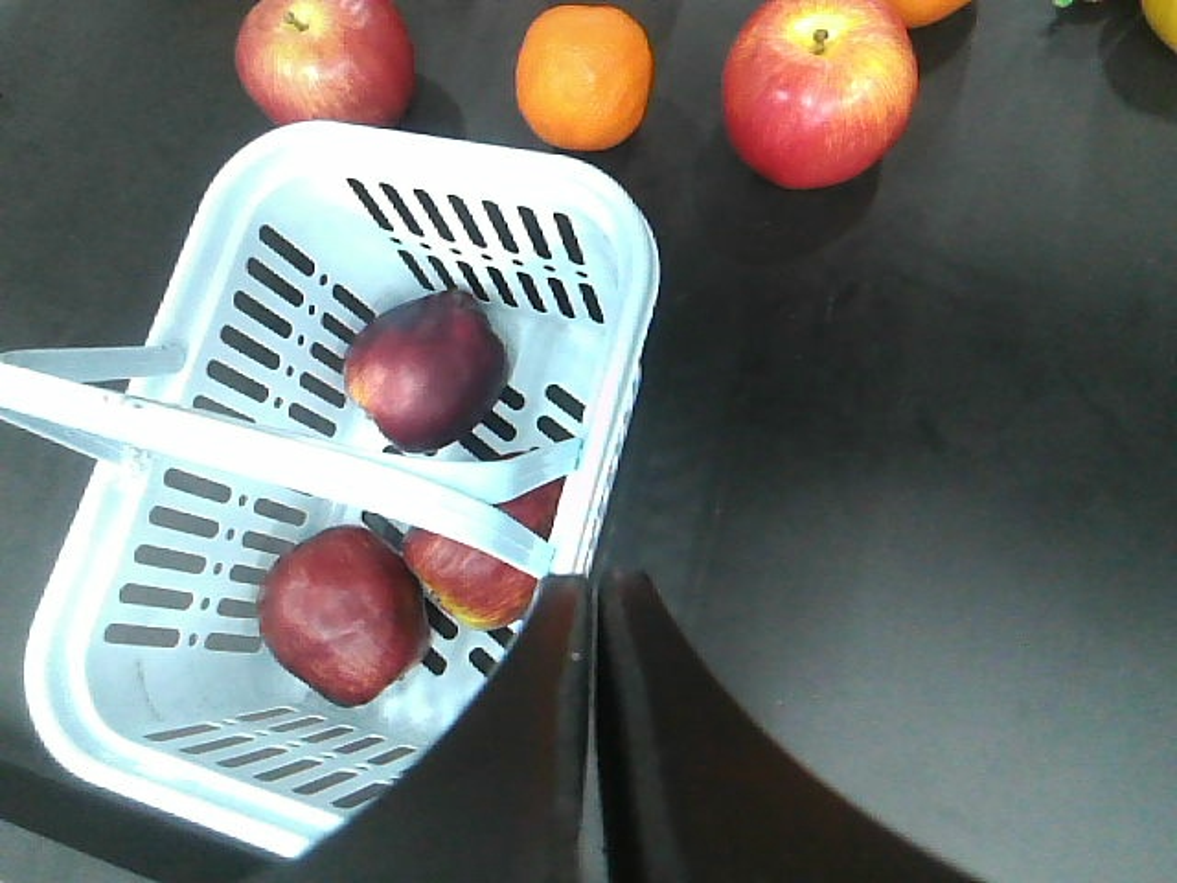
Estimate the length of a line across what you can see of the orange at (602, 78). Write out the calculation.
Physical size: about 7.8 cm
Endpoints: (514, 78), (653, 78)
Apparent size = 653 - 514 = 139 px
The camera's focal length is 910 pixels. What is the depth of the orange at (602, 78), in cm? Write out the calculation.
Distance = focal length * physical size / apparent size = 910 * 7.8 / 139 = 51.1 cm
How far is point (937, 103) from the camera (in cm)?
51.8
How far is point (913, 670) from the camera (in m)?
0.430
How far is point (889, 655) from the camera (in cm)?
43.4
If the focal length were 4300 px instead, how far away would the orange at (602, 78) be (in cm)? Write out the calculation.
Distance = focal length * physical size / apparent size = 4300 * 7.8 / 139 = 241.3 cm
